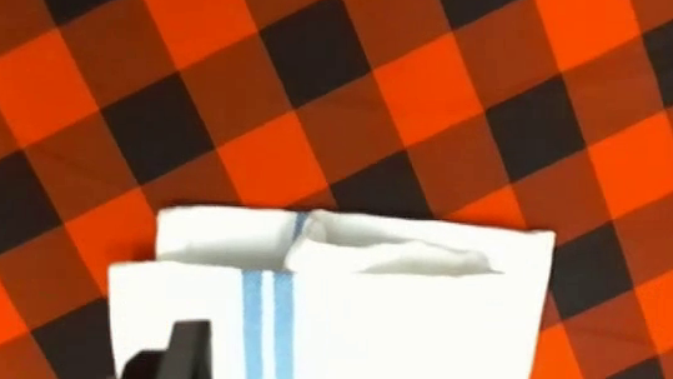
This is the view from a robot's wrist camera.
From where this photo was taken, how far away is the spot at column 577, row 106 in mm? No need to be exact. -> 447
distance camera the spot at column 477, row 139
(in mm) No need to be exact. -> 444
What's the distance from my viewpoint to the spot at column 29, row 262 in mm? No need to be exact. -> 430
Straight-line distance, the spot at column 477, row 139 to the spot at column 500, row 354 in mm? No need to be exact. -> 106
Is the spot at column 171, row 228 in excess of 300 millimeters from the lens? True or false? -> True.
Estimate how far from the lens the spot at column 266, row 190 is. (in mm) No need to be exact. -> 437
how far is the spot at column 435, row 101 from the spot at column 266, row 190 in real life
(in mm) No need to be exact. -> 90
Is the spot at column 500, row 354 less than 210 millimeters away from where the picture was taken? True or false? -> False.
